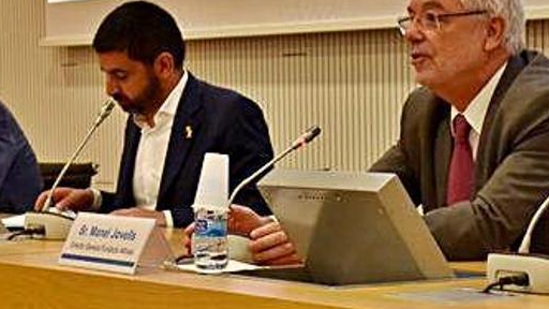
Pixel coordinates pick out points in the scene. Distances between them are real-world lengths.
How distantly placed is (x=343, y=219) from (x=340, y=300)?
0.28 meters

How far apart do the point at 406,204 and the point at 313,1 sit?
2.56m

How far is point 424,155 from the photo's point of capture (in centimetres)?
338

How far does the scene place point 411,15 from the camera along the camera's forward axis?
327 centimetres

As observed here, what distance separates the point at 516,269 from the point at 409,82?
2.48 m

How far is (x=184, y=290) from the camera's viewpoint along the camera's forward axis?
2.48m

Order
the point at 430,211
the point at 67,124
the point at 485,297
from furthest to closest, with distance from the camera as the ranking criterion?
the point at 67,124
the point at 430,211
the point at 485,297

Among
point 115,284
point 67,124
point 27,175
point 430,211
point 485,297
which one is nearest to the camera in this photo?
point 485,297

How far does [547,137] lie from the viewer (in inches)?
118

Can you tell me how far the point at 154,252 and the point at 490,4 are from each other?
2.99ft

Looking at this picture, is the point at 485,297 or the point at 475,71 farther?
the point at 475,71

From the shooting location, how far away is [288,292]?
92.9 inches

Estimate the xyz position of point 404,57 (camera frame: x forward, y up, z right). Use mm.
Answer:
(4778, 284, 381)

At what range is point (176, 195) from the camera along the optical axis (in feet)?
13.6

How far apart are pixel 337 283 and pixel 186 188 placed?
1593 millimetres

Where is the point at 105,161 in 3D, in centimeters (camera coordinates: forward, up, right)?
(606, -3, -63)

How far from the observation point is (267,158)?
13.5 feet

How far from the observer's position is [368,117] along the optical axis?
4.95 m

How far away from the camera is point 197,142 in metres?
4.12

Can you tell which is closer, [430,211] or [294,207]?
[294,207]

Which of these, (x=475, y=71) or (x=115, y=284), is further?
(x=475, y=71)

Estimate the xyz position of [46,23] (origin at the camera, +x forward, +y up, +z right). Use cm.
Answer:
(611, 50, -86)

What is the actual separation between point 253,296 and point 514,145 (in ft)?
2.90
